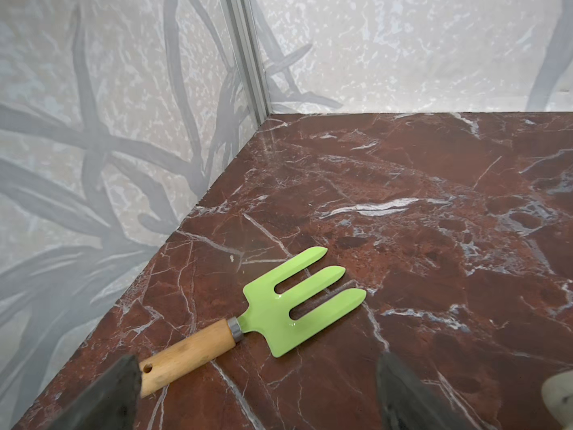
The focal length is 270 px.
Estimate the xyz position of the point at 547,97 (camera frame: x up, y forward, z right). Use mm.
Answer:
(135, 372, 317)

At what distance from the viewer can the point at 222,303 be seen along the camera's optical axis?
0.25 metres

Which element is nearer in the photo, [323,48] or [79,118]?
[79,118]

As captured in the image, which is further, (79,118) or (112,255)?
(112,255)

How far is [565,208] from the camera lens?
25.8 cm

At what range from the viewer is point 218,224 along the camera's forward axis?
0.32 meters

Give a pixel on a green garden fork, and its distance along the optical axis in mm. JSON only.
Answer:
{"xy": [295, 304], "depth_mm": 231}

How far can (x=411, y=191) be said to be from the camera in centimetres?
30.4

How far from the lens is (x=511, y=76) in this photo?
0.37m

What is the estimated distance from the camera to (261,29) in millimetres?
433

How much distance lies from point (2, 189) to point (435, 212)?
393 mm

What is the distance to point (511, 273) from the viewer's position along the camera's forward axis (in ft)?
0.74

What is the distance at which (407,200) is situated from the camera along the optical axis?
29.5 centimetres

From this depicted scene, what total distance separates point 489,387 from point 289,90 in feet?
1.47

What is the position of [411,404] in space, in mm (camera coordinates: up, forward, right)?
(-47, 76, 32)

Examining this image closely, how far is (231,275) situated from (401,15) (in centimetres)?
37.1

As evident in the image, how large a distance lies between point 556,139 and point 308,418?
1.174ft
